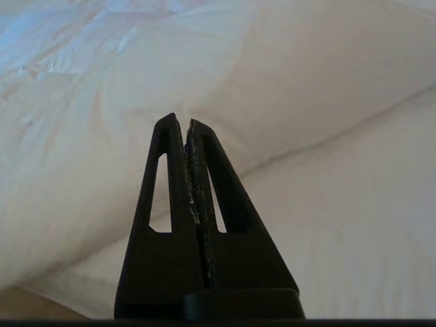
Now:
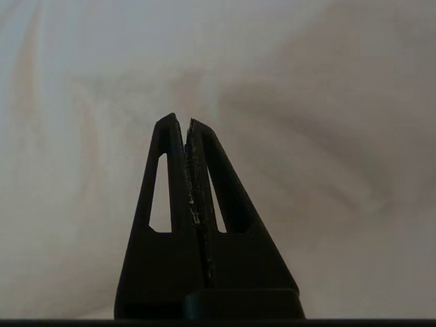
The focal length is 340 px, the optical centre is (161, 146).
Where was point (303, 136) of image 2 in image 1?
[224, 128]
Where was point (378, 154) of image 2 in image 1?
[253, 136]
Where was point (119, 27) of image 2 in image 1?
[147, 92]
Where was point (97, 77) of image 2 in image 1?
[137, 111]
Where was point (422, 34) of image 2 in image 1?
[258, 91]
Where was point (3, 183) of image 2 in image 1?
[84, 163]
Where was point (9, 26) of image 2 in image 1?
[77, 96]
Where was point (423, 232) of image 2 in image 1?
[285, 184]
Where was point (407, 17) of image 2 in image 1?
[253, 85]
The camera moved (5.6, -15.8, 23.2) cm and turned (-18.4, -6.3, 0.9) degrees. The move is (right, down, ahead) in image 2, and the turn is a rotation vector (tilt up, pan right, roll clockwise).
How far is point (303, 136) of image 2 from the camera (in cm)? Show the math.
In image 1: (224, 128)
Lens distortion: small
Corrected for the turn = (224, 128) rotated by (18.4, 6.3, -0.9) degrees = (269, 9)
Parallax in y = 9 − 136 = -127 px
Pixels from centre = 9 − 146 = -137 px
Depth = (focal length × move down − pixels from centre × move ahead) ÷ parallax = (340 × (-15.8) − (-137) × 23.2) ÷ (-127) = (-5372 − (-3178.4)) ÷ (-127) = -2193.6 ÷ (-127) = 17.3 cm
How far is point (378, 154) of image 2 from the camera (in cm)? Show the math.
In image 1: (253, 136)
Lens distortion: small
Corrected for the turn = (253, 136) rotated by (18.4, 6.3, -0.9) degrees = (301, 17)
Parallax in y = 17 − 154 = -137 px
Pixels from centre = 17 − 146 = -129 px
Depth = (focal length × move down − pixels from centre × move ahead) ÷ parallax = (340 × (-15.8) − (-129) × 23.2) ÷ (-137) = (-5372 − (-2992.8)) ÷ (-137) = -2379.2 ÷ (-137) = 17.4 cm
